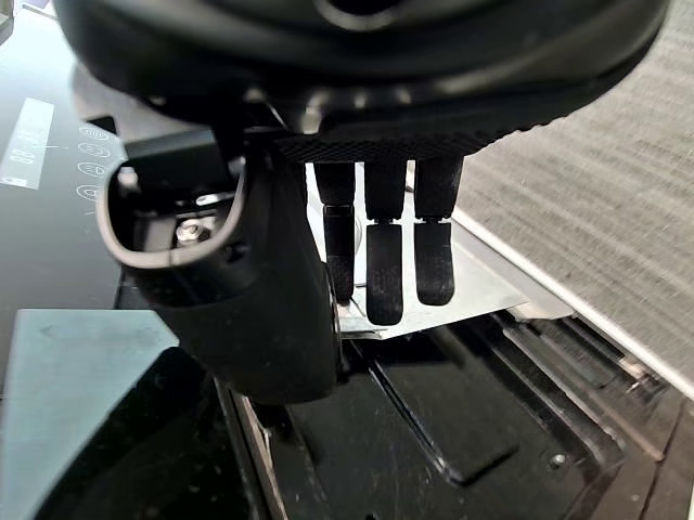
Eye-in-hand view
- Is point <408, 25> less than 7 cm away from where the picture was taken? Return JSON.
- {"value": true}
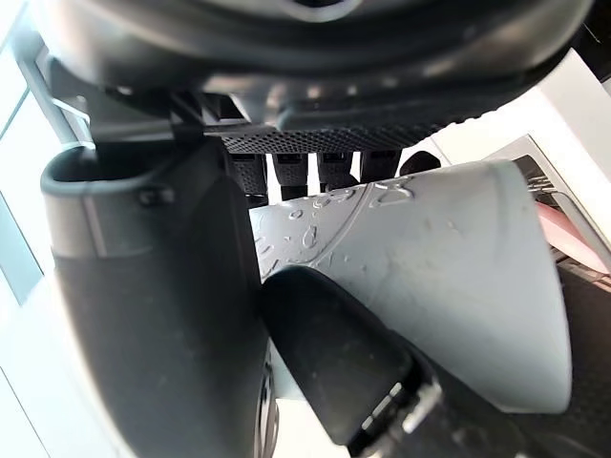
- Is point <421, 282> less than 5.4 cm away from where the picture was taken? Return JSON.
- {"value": false}
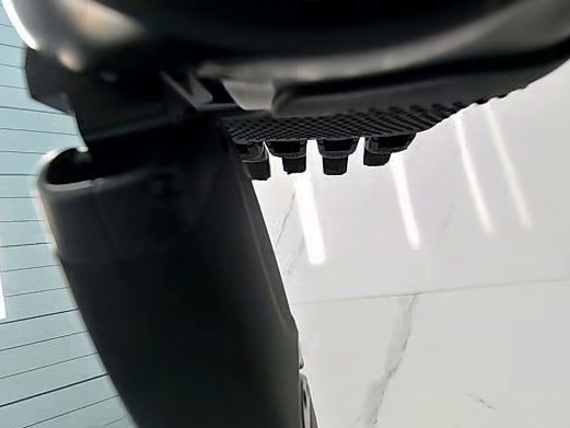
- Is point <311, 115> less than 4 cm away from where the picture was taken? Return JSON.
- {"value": false}
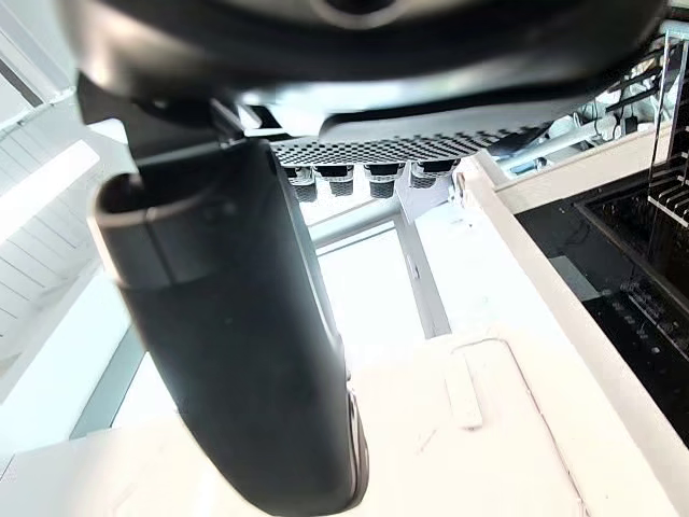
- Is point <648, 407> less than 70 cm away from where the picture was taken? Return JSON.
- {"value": true}
